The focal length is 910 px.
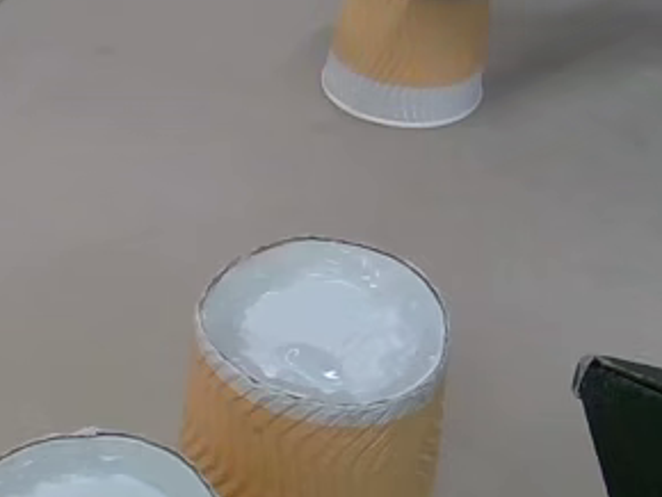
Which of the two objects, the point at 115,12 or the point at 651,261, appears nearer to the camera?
the point at 651,261

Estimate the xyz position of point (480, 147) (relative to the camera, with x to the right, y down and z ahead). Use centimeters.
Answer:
(6.1, -4.2, 39.8)

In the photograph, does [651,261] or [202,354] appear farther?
[651,261]

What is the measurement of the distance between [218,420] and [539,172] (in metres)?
0.230

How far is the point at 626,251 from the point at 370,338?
0.188m

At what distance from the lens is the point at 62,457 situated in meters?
0.163

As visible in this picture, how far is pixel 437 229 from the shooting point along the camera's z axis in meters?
0.355

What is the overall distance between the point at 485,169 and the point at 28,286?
0.192 meters

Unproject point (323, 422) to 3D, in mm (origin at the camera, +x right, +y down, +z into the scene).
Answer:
(-2, 37, 186)

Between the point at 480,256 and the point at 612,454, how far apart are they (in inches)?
9.75

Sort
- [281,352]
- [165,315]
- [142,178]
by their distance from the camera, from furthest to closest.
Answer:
1. [142,178]
2. [165,315]
3. [281,352]

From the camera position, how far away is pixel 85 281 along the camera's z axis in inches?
12.29

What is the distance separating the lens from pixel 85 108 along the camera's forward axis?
1.310ft

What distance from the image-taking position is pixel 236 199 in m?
0.357

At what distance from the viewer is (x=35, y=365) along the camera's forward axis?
0.280 m

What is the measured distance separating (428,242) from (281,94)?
11.3 centimetres

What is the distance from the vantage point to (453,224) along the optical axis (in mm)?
358

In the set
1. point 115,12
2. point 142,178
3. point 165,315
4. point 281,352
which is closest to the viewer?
point 281,352

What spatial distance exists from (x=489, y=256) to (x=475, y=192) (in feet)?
0.123

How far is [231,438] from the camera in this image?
19.7cm

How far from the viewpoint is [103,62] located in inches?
16.98

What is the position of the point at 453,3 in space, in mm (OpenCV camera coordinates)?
(48, -100, 388)

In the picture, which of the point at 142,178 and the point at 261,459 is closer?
the point at 261,459
